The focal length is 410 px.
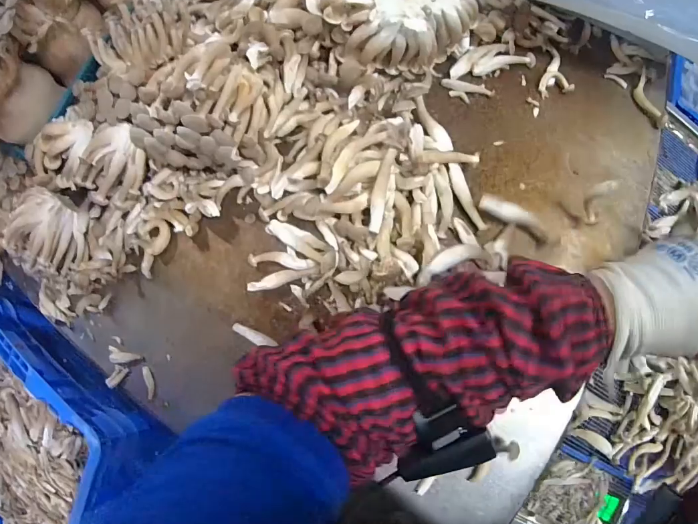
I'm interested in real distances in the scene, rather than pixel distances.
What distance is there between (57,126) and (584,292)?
2.076ft

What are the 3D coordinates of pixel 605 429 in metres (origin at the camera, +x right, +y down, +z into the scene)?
(0.402, 0.264, 0.517)

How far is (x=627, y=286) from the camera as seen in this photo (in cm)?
19.9

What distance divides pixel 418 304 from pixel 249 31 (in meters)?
0.399

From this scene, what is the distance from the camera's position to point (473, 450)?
0.836 feet

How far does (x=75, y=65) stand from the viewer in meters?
0.514

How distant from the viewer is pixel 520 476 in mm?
421

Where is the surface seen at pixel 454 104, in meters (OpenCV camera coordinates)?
(0.144, -0.216, 0.524)

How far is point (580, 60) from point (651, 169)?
20.8 centimetres

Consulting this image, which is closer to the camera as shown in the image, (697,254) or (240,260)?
(697,254)

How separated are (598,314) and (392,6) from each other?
40.7 cm

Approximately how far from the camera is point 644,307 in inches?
7.47

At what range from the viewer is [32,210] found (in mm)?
474

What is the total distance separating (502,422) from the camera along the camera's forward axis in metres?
0.436

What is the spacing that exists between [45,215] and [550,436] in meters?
0.743

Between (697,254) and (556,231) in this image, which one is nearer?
(697,254)

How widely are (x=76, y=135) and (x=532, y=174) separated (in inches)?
24.26

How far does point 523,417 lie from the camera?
0.436m

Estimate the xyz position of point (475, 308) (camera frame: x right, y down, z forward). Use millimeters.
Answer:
(72, 26, 226)

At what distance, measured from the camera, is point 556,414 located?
428mm
